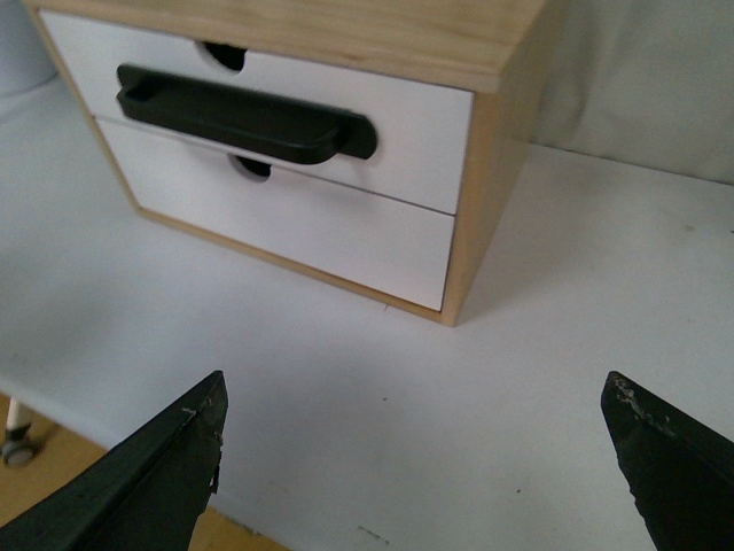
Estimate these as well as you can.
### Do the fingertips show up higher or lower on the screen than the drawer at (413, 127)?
lower

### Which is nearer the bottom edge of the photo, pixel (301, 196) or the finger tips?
the finger tips

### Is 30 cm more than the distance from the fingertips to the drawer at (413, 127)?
yes

